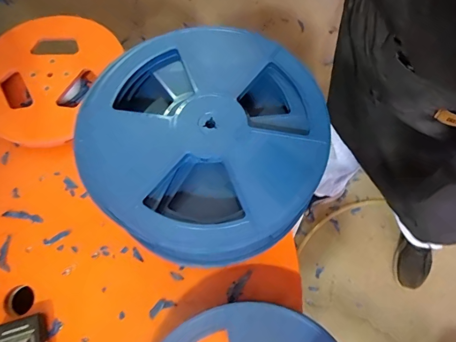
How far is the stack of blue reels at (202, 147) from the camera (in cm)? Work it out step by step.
Opposite edges: (74, 147), (330, 147)
Real size ≈ 36.7 cm
Size in pixels = 330 − 74 = 256 px
Focal length ≈ 370 px
Distance = focal length × real size / size in pixels = 370 × 36.7 / 256 = 53.0 cm
